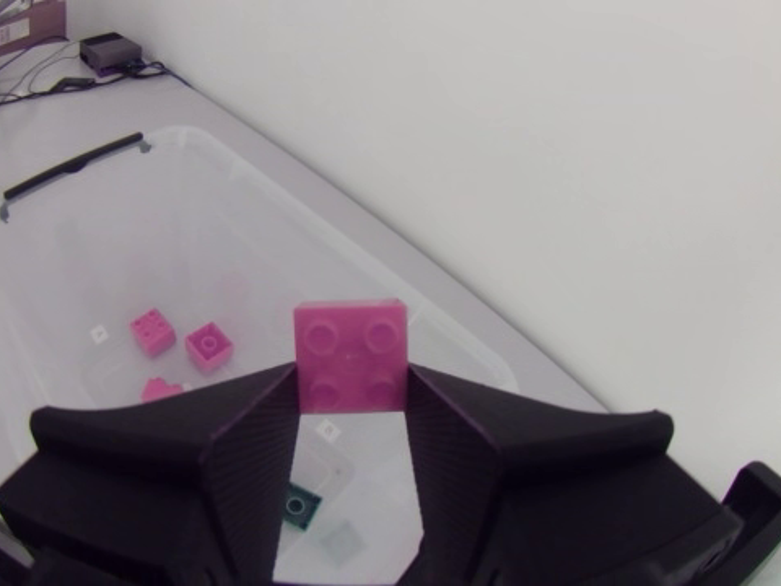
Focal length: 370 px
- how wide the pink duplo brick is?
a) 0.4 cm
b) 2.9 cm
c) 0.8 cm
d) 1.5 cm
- b
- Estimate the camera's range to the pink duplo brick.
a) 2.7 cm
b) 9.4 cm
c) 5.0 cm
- b
